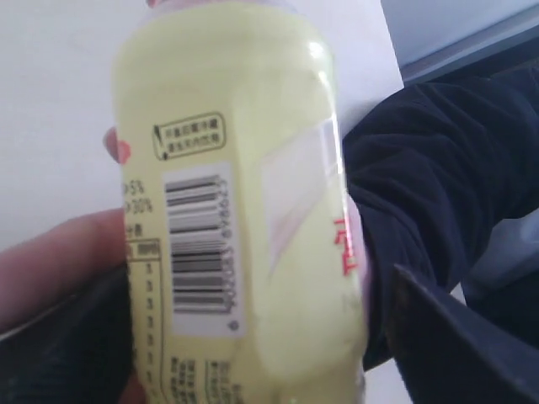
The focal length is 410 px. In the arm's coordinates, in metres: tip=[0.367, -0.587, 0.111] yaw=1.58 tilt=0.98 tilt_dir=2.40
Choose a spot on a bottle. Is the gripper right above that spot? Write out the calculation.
Bottle: pixel (245, 210)
Spot straight below the gripper: (92, 299)
Error right in the image ≈ -0.035 m, after correcting for the viewing angle (in raw pixels, the point is right of the landing spot)
Error up in the image ≈ 0.015 m
Image right, in the arm's axes = (cos(yaw), sin(yaw)) = (cos(1.58), sin(1.58)) = (-0.009, 1.000)
Image up, in the arm's axes = (-sin(yaw), cos(yaw)) = (-1.000, -0.009)
Move = error right × image right + error up × image up = -0.035 × (-0.009, 1.000) + 0.015 × (-1.000, -0.009) = (-0.015, -0.035) m
New position = tip + move = (0.367, -0.587) + (-0.015, -0.035) = (0.352, -0.622) m
Length of the move = √((-0.015)² + (-0.035)²) = 0.038 m
Lined up (within 0.02 m)? 0.038 ≥ 0.02, so no
